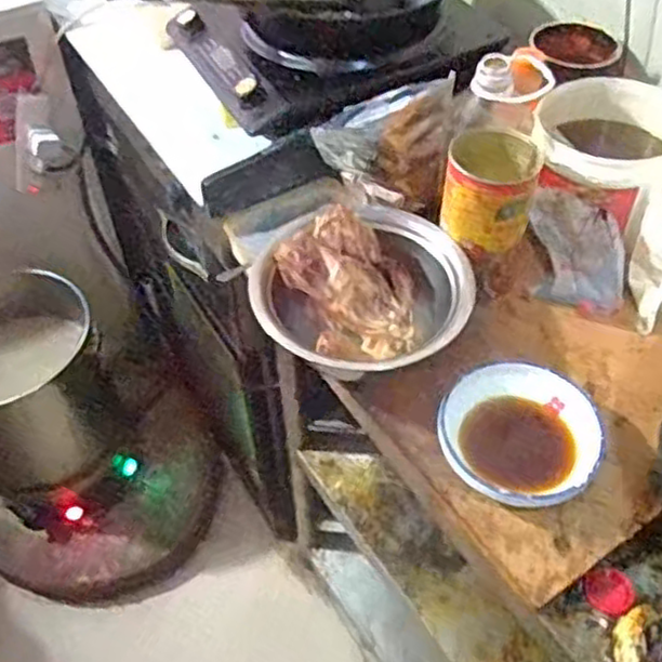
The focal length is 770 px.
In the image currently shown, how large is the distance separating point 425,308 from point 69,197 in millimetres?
828

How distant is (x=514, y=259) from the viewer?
0.977 meters

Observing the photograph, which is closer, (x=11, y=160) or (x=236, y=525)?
(x=11, y=160)

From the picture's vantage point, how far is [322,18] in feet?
3.467

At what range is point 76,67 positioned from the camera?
4.380 ft

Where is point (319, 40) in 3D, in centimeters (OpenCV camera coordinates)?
(-1.6, -40.1, 104.9)

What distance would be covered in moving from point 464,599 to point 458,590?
0.70 inches

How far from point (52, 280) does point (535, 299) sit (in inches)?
38.86

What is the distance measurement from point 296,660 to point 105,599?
403 millimetres

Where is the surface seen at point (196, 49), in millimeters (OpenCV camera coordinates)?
(-192, -402, 1081)

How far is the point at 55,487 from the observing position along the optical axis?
1.568 metres

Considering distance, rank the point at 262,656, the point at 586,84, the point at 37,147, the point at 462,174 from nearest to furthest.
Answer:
the point at 462,174
the point at 586,84
the point at 37,147
the point at 262,656

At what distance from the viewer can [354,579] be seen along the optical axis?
4.950 feet

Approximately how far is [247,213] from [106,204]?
1.922ft

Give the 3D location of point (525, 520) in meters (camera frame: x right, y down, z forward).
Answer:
(0.192, 0.188, 0.772)

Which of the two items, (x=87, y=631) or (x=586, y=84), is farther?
(x=87, y=631)

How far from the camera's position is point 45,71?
1320 millimetres

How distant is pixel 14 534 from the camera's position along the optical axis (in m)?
1.537

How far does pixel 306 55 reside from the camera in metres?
1.043

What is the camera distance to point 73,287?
150.9 centimetres

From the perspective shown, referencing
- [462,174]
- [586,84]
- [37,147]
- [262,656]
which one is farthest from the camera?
[262,656]

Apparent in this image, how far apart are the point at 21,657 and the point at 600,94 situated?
1420 millimetres

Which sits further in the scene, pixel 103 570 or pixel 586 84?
pixel 103 570
